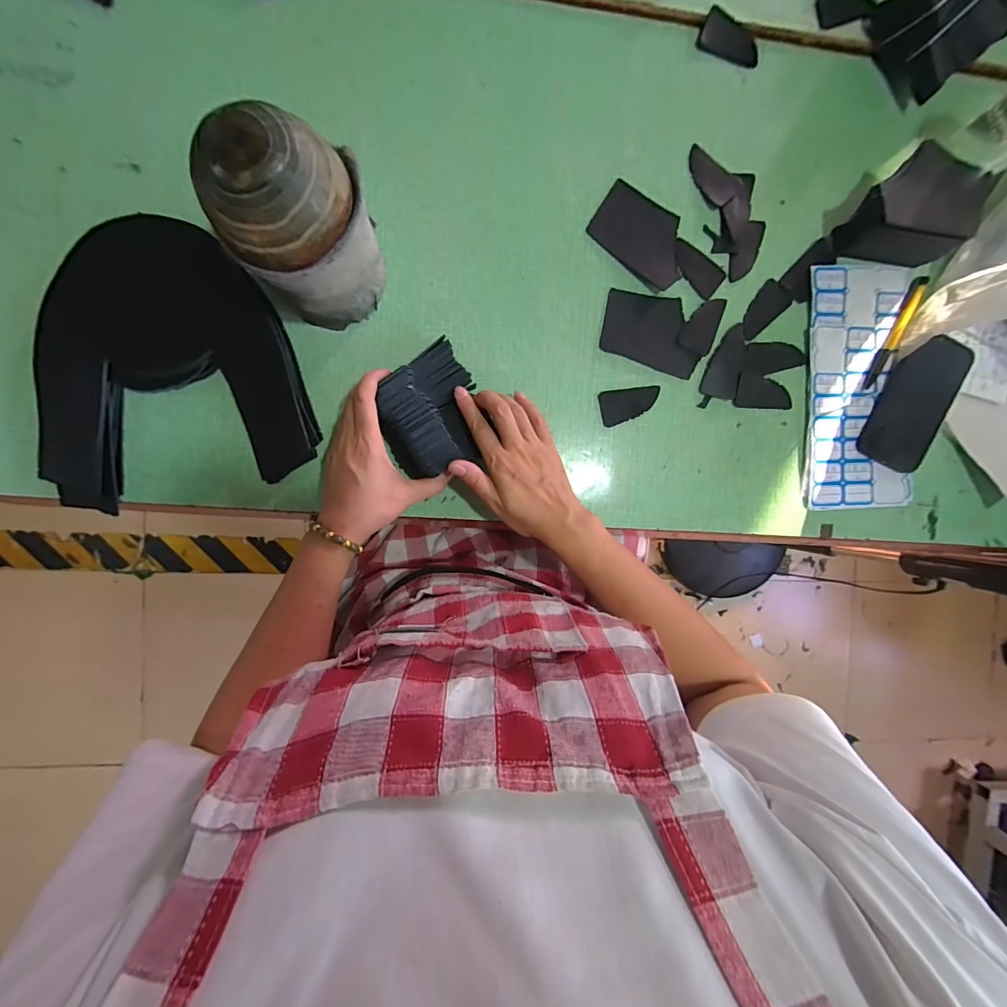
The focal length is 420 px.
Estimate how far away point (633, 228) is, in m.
0.433
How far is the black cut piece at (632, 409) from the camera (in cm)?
44.8
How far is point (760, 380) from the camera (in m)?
0.455
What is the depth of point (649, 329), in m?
0.445
